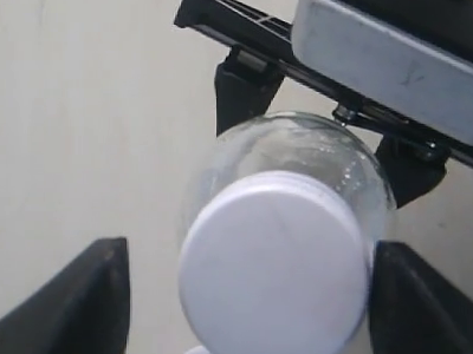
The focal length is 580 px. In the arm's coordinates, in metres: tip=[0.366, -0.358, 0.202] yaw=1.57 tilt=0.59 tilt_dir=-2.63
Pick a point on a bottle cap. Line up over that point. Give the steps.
Bottle cap: at (273, 284)
Where the gripper would land: (257, 283)
Offset right in the image ≈ 0.004 m
Offset up in the image ≈ 0.000 m
Image right, in the arm's axes = (cos(yaw), sin(yaw)) = (cos(1.57), sin(1.57)) = (0.001, 1.000)
Image up, in the arm's axes = (-sin(yaw), cos(yaw)) = (-1.000, 0.001)
Move = offset right × image right + offset up × image up = 0.004 × (0.001, 1.000) + 0.000 × (-1.000, 0.001) = (0.000, 0.004) m
New position = tip + move = (0.366, -0.358) + (0.000, 0.004) = (0.366, -0.354) m
Distance to move = √(0.000² + 0.004²) = 0.004 m
Lined up before the move (within 0.02 m)? 0.004 < 0.02, so yes
